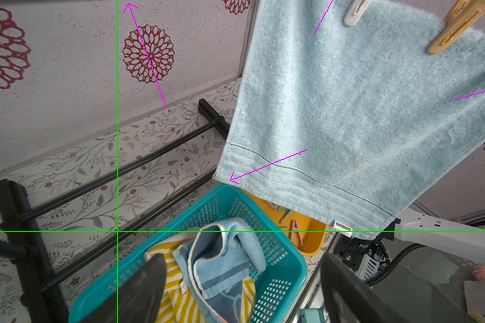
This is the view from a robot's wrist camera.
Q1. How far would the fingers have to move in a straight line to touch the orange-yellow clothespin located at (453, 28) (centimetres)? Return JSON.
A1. {"result_cm": 25.0}

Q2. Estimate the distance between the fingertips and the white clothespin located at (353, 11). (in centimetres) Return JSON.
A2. {"result_cm": 22.2}

